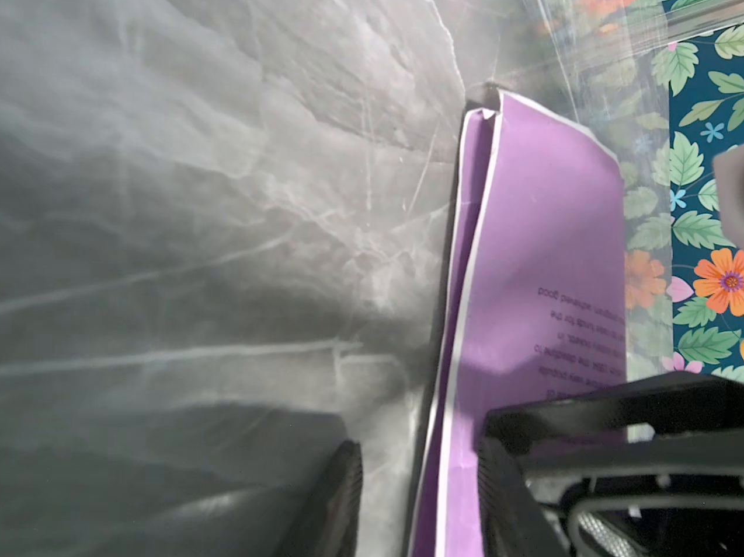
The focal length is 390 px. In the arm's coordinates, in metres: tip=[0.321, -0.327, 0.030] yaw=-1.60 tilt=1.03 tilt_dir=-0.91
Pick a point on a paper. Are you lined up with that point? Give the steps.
Paper: at (539, 226)
Spot straight below the gripper: (377, 442)
Offset right in the picture ~ 0.065 m
Offset up in the picture ~ 0.060 m
Picture right, in the arm's axes = (cos(yaw), sin(yaw)) = (cos(-1.60), sin(-1.60)) = (-0.029, -1.000)
Picture up, in the arm's axes = (-sin(yaw), cos(yaw)) = (1.000, -0.029)
Move = offset right * picture right + offset up * picture up = 0.065 * (-0.029, -1.000) + 0.060 * (1.000, -0.029) = (0.058, -0.067) m
Goal = tip + move = (0.321, -0.327) + (0.058, -0.067) = (0.379, -0.394) m
Length of the move = sqrt(0.058**2 + (-0.067)**2) = 0.089 m
Lined up (within 0.02 m)? 0.089 >= 0.02, so no
